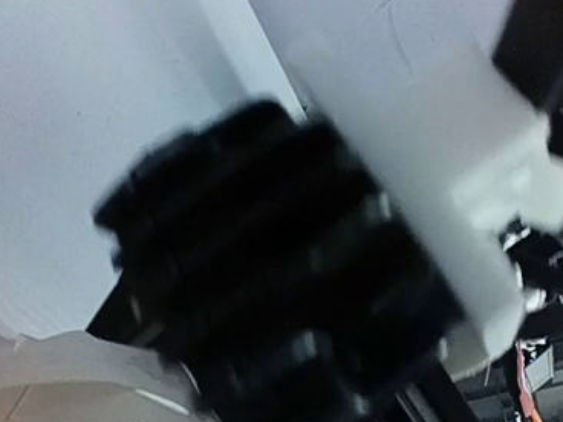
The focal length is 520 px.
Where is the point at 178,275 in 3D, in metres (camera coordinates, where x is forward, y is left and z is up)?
(0.043, 0.009, -0.005)

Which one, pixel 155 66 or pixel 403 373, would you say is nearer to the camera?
pixel 403 373

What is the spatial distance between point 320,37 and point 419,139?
61.9cm

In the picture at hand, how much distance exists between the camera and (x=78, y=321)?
24.1cm

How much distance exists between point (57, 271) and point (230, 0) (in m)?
0.388

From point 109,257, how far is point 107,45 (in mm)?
141

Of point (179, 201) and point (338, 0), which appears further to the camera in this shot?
point (338, 0)

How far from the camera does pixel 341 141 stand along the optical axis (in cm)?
4.4

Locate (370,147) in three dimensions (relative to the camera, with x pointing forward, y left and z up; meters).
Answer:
(0.044, -0.008, 0.005)

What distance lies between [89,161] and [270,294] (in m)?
0.263

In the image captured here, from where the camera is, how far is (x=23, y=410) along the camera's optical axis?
0.350 ft

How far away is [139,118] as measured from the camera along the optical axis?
33.3cm

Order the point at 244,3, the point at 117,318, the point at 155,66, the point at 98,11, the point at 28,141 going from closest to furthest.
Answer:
the point at 117,318 → the point at 28,141 → the point at 98,11 → the point at 155,66 → the point at 244,3

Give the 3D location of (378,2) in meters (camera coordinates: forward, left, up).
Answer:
(0.588, -0.114, 0.253)

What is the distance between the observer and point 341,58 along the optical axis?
63.9 centimetres

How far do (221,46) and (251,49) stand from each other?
3.10 inches

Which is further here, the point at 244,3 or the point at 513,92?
the point at 244,3

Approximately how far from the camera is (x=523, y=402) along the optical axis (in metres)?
1.135

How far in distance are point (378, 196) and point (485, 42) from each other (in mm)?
646

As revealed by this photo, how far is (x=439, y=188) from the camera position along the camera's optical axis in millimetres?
42

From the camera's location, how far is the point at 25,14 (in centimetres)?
25.2

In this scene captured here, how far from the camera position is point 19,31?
0.245m

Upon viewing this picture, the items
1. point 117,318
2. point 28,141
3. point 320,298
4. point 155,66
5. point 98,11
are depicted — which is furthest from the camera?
point 155,66
